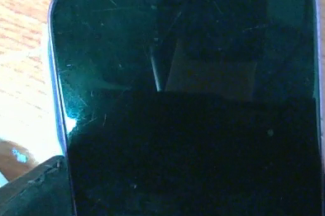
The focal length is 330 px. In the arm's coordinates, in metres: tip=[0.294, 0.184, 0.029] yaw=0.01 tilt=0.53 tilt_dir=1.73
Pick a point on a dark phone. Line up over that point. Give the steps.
Dark phone: at (190, 114)
Going straight down, the gripper lands at: (199, 172)
Gap right in the picture ≈ -0.001 m
Gap up in the picture ≈ 0.019 m
Picture right, in the arm's axes = (cos(yaw), sin(yaw)) = (cos(0.01), sin(0.01)) = (1.000, 0.010)
Picture up, in the arm's axes = (-sin(yaw), cos(yaw)) = (-0.010, 1.000)
Move = gap right * picture right + gap up * picture up = -0.001 * (1.000, 0.010) + 0.019 * (-0.010, 1.000) = (-0.001, 0.019) m
Goal = tip + move = (0.294, 0.184) + (-0.001, 0.019) = (0.293, 0.203) m
Length of the move = sqrt((-0.001)^2 + 0.019^2) = 0.019 m
Already lined up (within 0.02 m)? 0.019 < 0.02, so yes
